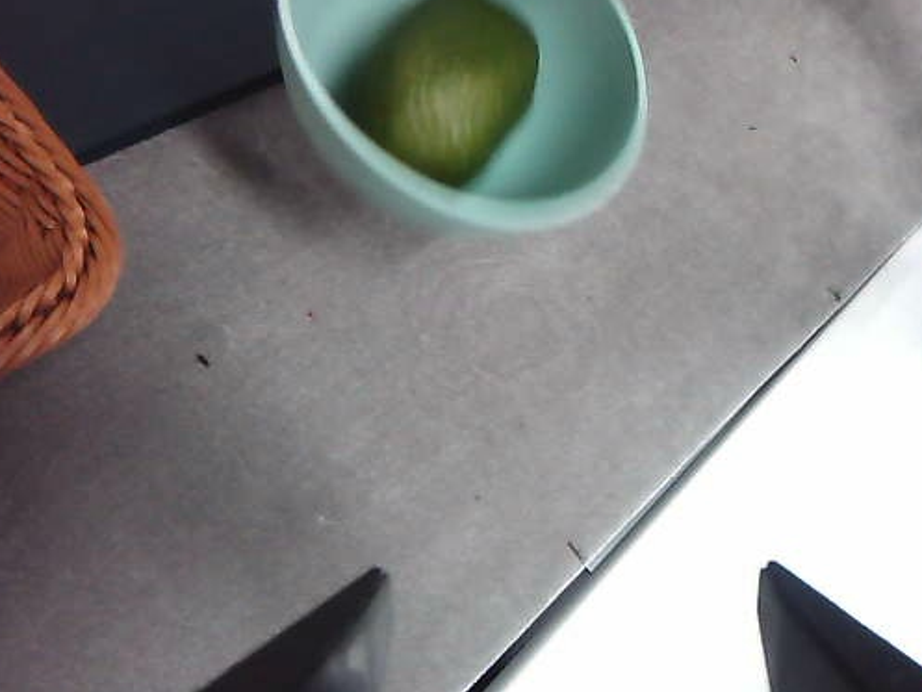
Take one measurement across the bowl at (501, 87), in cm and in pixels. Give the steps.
Physical span ≈ 13.4 cm
Edge pixels: (286, 87), (644, 87)
Span in the image = 644 - 286 = 358 px
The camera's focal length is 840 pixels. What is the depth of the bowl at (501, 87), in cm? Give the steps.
Depth = focal length · physical span / span in the image = 840 · 13.4 / 358 = 31.4 cm
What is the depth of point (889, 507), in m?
0.424
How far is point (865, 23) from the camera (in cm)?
56.3
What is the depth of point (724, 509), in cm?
38.1
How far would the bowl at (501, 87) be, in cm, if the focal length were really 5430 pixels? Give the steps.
Depth = focal length · physical span / span in the image = 5430 · 13.4 / 358 = 203.2 cm
